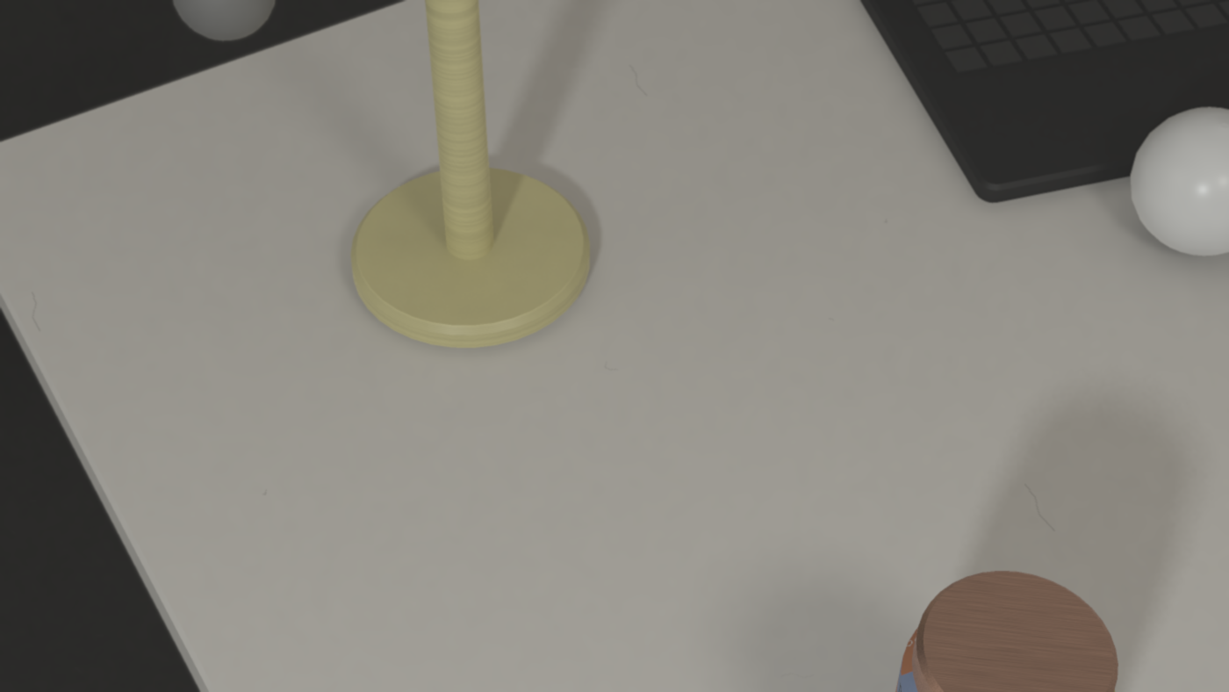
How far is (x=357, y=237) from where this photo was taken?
854 mm

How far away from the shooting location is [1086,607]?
0.602 m

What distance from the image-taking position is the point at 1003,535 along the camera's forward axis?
0.759 metres

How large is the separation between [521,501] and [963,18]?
372 mm

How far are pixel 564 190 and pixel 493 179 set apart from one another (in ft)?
0.120

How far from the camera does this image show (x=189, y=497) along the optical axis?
77.1cm

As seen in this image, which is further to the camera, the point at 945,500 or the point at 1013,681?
the point at 945,500

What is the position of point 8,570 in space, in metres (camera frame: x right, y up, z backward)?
(-0.519, -0.192, -1.613)

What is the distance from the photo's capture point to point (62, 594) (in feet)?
5.237

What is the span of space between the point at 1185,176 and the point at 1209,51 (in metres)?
0.154

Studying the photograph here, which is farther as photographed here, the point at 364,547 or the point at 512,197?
the point at 512,197

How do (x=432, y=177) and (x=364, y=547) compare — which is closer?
(x=364, y=547)

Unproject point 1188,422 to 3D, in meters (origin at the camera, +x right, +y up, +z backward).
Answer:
(0.244, -0.033, -0.799)

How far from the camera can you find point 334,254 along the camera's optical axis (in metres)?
0.867

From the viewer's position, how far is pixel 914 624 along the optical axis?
2.395 feet

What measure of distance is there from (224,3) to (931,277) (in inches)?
13.19

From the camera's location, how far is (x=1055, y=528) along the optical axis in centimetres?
76.2
